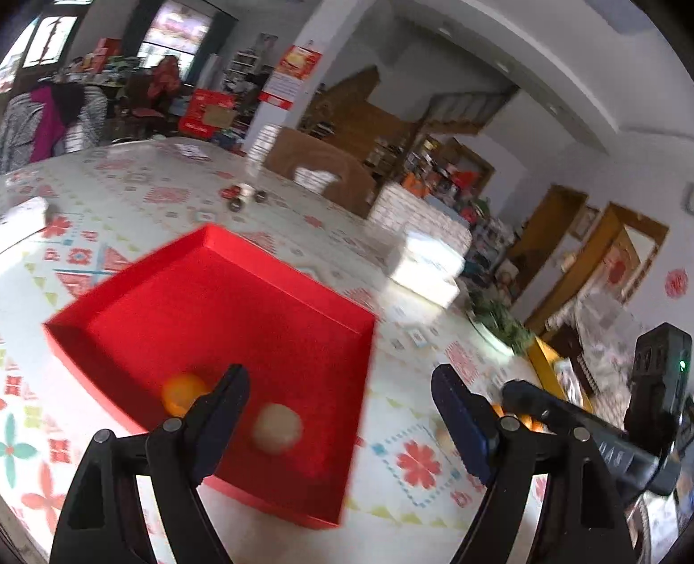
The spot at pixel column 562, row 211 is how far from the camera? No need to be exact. 271 cm
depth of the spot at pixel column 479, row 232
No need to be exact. 380 cm
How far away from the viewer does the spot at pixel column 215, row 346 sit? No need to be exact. 21 cm
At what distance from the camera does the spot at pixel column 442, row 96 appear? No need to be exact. 379 cm
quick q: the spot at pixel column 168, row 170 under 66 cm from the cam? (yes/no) yes
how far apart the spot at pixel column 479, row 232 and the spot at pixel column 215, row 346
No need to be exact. 425 cm
